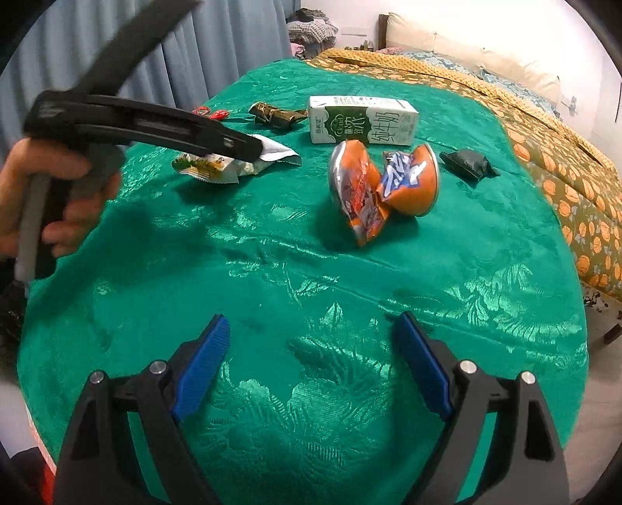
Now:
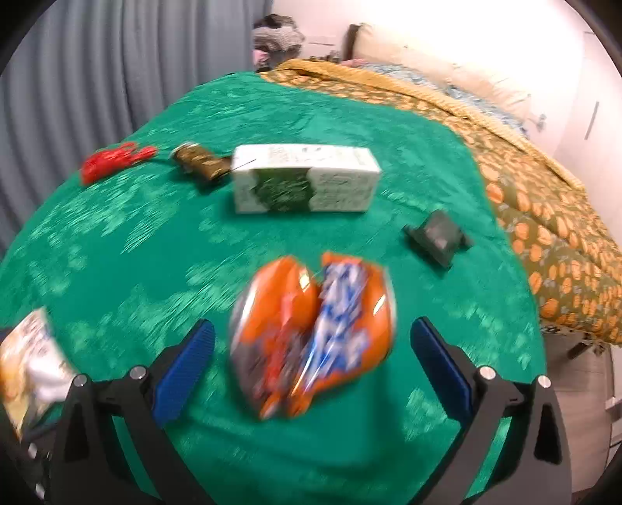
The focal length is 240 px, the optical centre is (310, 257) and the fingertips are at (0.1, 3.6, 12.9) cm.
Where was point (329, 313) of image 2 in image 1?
[393, 167]
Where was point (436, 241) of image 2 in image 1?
[466, 161]
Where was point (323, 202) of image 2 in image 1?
[378, 136]
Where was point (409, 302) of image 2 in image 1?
[449, 197]
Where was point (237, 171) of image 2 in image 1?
[313, 108]
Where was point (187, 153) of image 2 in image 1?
[263, 107]
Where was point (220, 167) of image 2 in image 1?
[294, 115]
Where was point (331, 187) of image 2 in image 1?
[383, 123]
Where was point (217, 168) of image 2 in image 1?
[291, 115]
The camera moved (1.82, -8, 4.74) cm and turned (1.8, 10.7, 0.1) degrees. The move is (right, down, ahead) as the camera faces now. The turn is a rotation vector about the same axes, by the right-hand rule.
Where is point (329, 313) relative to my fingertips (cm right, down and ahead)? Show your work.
Match in image 1: (393, 167)
Lens distortion: too large to triangulate
Depth by eye ≈ 10.4 cm
Right of the camera = (x − centre x) × depth / focal length = (329 − 310) × 10.4 / 240 = 0.8 cm
Down from the camera = (y − centre y) × depth / focal length = (313 − 257) × 10.4 / 240 = 2.4 cm
Offset = (right, down, depth) − fingertips = (0.8, 2.4, 10.4) − (0.1, 3.6, 12.9) = (0.7, -1.2, -2.5) cm
Between the fingers? maybe
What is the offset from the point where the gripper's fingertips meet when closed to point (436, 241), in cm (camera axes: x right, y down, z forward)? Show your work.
Match in image 1: (466, 161)
Lens distortion: too large to triangulate
Depth by eye ≈ 18.0 cm
Right of the camera ≈ 10.5 cm
Down from the camera ≈ -1.3 cm
Offset = (right, down, depth) − fingertips = (10.5, -1.3, 18.0) − (0.1, 3.6, 12.9) = (10.4, -4.9, 5.1) cm
Between the fingers? no
